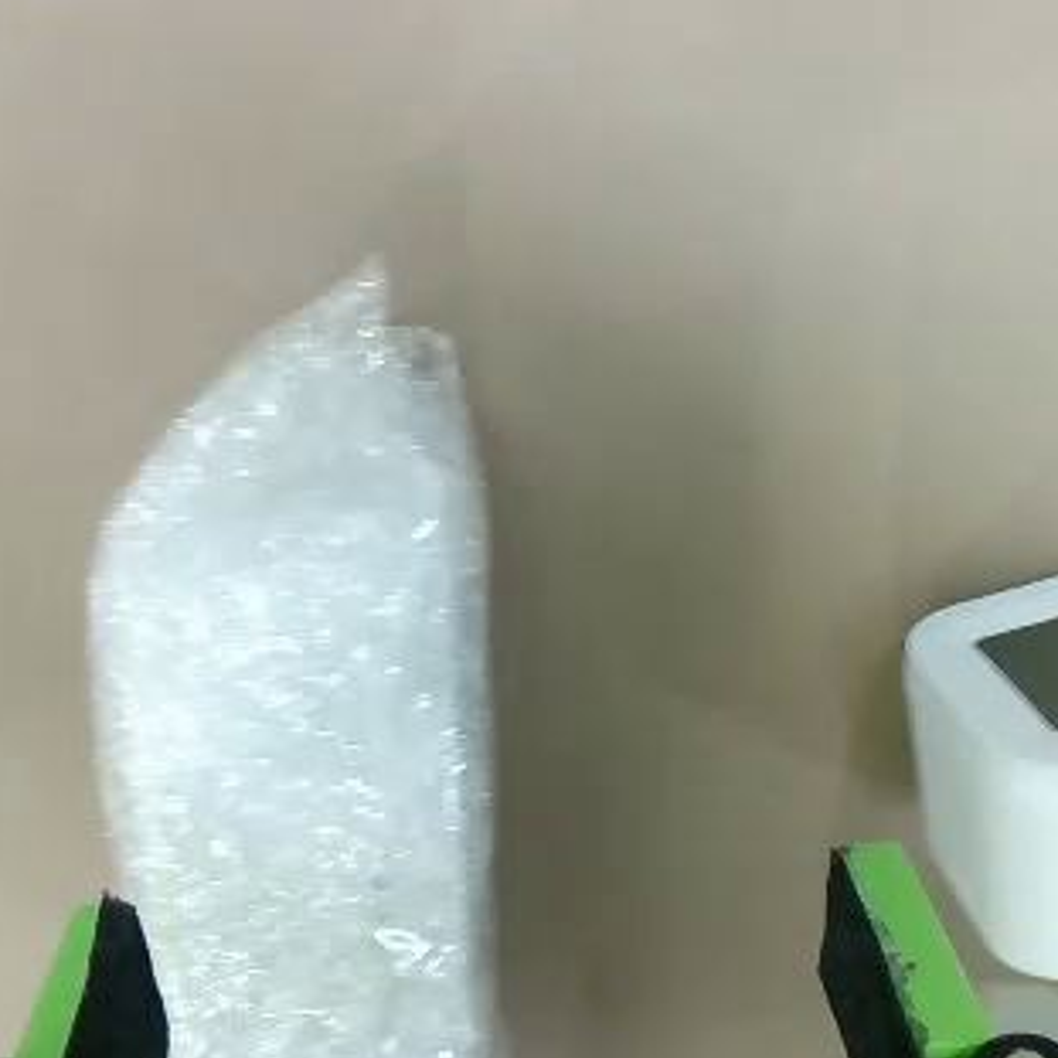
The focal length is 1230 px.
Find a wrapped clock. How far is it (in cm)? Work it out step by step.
Location: (314, 750)
Edges: (104, 800), (491, 781)
Apparent span = √((491 − 104)² + (800 − 781)²) = 387 px
Actual span ≈ 5.8 cm
Distance = focal length × actual span / apparent span = 1230 × 5.8 / 387 = 18.4 cm
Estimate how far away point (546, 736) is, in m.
0.250
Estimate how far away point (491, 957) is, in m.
0.267
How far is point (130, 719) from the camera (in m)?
0.170
